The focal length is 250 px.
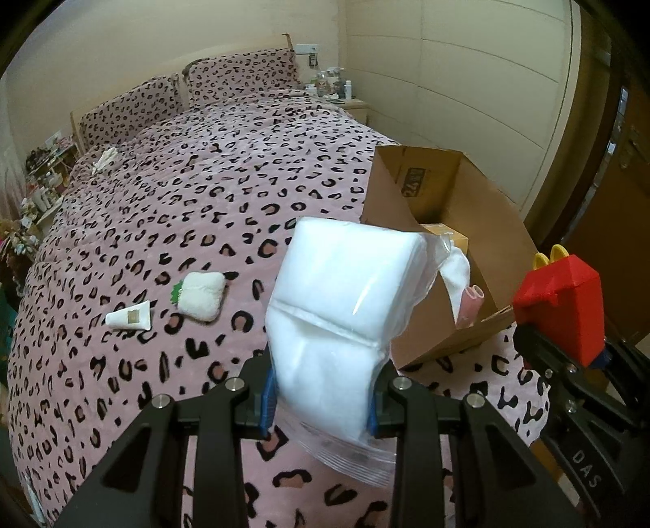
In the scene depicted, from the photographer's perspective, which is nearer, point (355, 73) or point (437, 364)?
point (437, 364)

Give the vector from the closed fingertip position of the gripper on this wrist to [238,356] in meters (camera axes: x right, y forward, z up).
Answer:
(-0.103, 0.170, -0.077)

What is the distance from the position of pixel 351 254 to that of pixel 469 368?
0.302 meters

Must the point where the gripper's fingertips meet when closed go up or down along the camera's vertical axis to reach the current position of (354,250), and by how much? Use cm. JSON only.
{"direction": "up", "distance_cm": 4.2}

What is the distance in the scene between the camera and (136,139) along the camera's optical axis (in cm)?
99.0

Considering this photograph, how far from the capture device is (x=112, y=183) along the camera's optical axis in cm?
69.5

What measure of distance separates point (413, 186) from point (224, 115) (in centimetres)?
112.1

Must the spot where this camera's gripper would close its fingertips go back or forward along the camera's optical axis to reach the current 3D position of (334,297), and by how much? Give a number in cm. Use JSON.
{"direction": "back", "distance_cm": 4.2}

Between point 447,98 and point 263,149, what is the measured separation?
968mm

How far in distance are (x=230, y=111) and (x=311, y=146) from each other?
2.448 ft

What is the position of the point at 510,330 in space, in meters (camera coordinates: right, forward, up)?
(0.306, 0.303, -0.095)

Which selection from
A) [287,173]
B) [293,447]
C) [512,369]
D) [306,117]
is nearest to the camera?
[293,447]

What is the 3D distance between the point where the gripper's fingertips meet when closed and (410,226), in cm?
14.1

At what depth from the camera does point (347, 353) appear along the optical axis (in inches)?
3.17

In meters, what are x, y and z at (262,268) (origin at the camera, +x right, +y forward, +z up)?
(-0.086, 0.378, 0.004)

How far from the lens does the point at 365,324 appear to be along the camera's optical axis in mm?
80

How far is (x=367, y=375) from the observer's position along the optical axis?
0.255ft

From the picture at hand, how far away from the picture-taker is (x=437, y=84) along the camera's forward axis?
2.939 ft

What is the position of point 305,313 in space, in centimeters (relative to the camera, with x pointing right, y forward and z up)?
(-0.5, 9.0, -1.5)

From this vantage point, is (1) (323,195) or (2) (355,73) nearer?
(1) (323,195)

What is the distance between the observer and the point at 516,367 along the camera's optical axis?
0.265 metres

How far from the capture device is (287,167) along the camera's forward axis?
1.907ft

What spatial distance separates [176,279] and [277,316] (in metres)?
0.360

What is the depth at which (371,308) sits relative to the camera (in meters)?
0.081

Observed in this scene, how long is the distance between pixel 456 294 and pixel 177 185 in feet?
2.228

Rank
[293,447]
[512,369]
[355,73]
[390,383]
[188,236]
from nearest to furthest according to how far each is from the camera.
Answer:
1. [390,383]
2. [293,447]
3. [512,369]
4. [188,236]
5. [355,73]

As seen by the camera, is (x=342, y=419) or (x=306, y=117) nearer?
(x=342, y=419)
